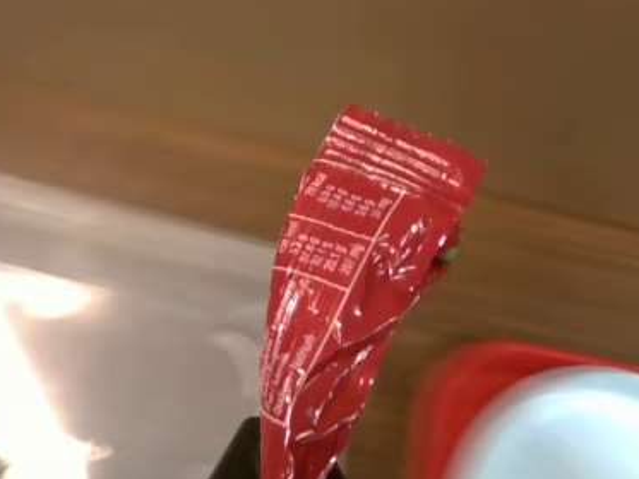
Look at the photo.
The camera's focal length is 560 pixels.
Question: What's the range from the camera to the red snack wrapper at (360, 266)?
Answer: 0.076 m

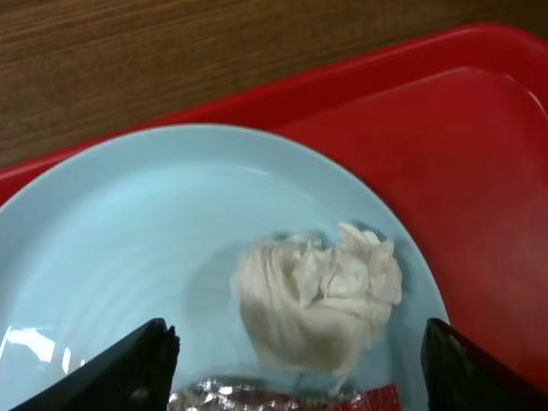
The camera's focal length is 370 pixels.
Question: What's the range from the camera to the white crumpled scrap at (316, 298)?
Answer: 0.150 m

